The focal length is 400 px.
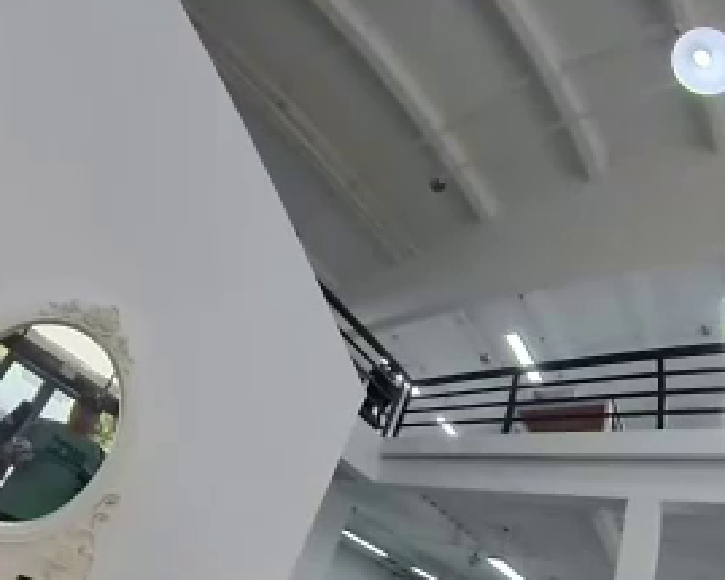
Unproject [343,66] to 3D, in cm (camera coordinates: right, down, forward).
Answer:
(-18.7, -283.9, 526.6)

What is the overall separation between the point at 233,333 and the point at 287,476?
0.564 meters

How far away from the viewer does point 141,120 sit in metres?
1.390

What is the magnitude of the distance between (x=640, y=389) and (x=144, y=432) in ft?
11.687

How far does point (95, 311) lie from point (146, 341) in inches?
6.91

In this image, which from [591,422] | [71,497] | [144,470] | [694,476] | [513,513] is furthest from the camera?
[513,513]

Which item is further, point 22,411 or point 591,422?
point 591,422

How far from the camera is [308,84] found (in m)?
5.535

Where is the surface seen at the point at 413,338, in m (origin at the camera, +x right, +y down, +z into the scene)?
(0.831, 0.757, 6.631)

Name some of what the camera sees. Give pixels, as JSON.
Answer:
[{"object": "oval mirror", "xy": [33, 416]}]

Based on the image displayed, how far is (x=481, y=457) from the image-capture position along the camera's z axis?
10.498ft

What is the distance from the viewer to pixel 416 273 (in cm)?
612.1

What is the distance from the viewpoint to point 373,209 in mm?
6251

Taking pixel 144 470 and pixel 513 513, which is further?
pixel 513 513

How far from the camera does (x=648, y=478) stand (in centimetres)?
218.1

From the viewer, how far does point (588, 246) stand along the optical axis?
474.1 cm

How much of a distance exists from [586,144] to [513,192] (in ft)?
3.574

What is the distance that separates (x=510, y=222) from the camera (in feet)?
18.258
